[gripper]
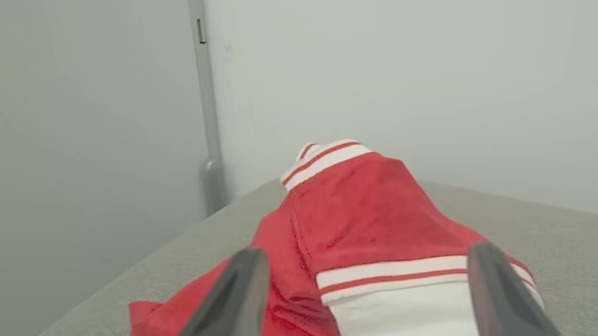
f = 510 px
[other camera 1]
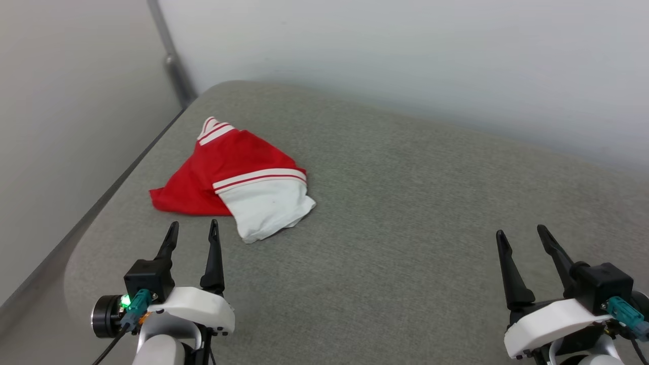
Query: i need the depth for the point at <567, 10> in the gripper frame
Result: 22.5 inches
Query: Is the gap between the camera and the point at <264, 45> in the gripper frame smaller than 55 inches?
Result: Yes
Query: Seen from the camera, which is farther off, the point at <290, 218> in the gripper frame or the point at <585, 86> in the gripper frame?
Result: The point at <585, 86> in the gripper frame
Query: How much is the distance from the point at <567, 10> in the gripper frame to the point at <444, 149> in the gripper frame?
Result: 9.4 inches
